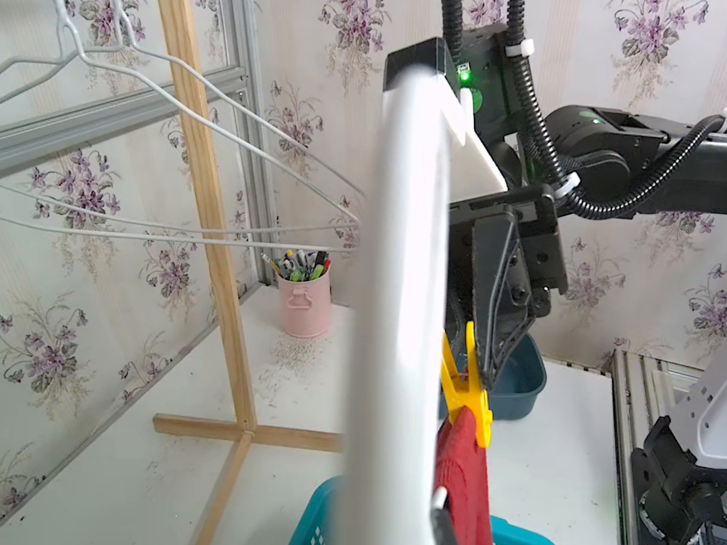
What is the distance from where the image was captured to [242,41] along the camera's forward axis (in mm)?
821

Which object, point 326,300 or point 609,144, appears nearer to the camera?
point 609,144

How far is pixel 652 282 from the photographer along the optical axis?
0.73 metres

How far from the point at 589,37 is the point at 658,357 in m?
0.54

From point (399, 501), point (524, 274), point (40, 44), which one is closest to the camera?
point (399, 501)

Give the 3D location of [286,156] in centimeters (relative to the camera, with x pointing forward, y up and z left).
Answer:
(92.3, 21.2, 14.2)

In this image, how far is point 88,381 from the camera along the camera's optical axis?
28.07 inches

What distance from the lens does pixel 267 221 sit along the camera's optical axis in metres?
1.00

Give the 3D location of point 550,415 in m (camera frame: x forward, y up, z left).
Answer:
(0.700, -0.213, -0.300)

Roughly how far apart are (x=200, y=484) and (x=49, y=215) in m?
0.37

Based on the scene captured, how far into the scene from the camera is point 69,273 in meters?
0.66

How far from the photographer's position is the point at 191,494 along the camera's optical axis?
61.9cm

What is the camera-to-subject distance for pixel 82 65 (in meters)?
0.62

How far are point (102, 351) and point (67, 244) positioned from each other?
0.16 metres

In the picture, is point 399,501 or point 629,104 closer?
point 399,501

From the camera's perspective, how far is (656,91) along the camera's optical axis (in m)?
0.61

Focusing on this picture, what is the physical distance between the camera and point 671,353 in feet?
2.53

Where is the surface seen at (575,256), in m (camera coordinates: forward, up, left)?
(0.770, 0.026, -0.376)

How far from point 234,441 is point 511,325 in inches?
21.63

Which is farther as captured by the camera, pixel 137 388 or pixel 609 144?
pixel 137 388

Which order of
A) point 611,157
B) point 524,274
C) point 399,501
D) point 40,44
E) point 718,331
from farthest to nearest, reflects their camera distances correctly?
point 718,331 > point 40,44 > point 611,157 > point 524,274 > point 399,501

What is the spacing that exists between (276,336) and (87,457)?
0.32 metres

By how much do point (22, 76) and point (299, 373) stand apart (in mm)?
507
